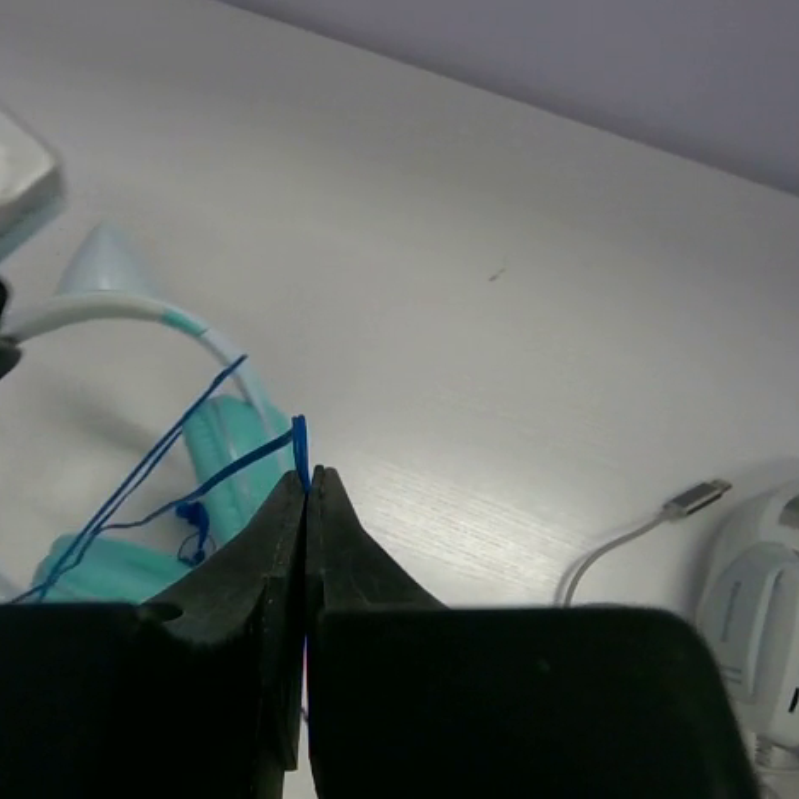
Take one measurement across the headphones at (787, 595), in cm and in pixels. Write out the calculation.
True span ≈ 16.2 cm
Opposite edges: (787, 486), (787, 748)
Span in pixels = 748 - 486 = 262 px
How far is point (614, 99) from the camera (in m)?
0.590
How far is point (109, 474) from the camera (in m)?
0.462
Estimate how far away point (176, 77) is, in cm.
59.6
